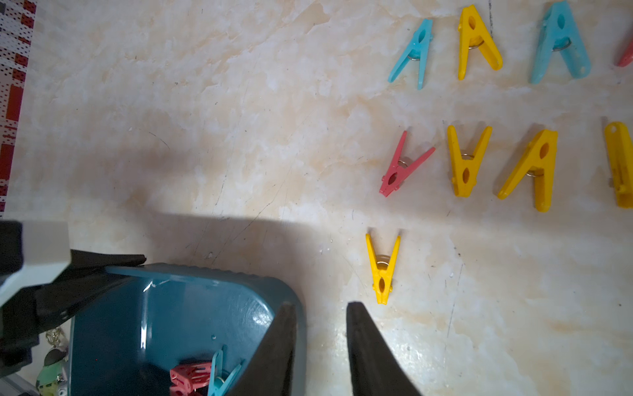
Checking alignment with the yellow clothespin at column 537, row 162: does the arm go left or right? right
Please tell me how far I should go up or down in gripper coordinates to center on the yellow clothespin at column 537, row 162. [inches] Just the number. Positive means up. 1.4
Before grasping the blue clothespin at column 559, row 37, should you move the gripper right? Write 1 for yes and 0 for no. 1
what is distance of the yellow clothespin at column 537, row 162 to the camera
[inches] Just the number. 6.5
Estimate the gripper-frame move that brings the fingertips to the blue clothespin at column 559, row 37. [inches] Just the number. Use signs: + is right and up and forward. [7.1, 4.4, 5.4]
